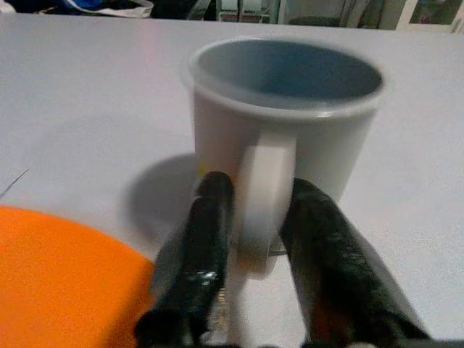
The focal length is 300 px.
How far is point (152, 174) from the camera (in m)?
0.18
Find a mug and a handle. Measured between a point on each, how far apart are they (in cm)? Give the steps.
Mug: at (263, 86), depth ~ 15.5 cm
Handle: at (264, 181), depth ~ 8.0 cm
Offset in the image plane ~ 4.8 cm
Depth offset = 15.5 - 8.0 = 7.5 cm
Total distance = sqrt(offset in the image plane**2 + depth offset**2) = sqrt(4.8**2 + 7.5**2) = 8.9 cm
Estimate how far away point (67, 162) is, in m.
0.19
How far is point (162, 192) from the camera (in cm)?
17.3
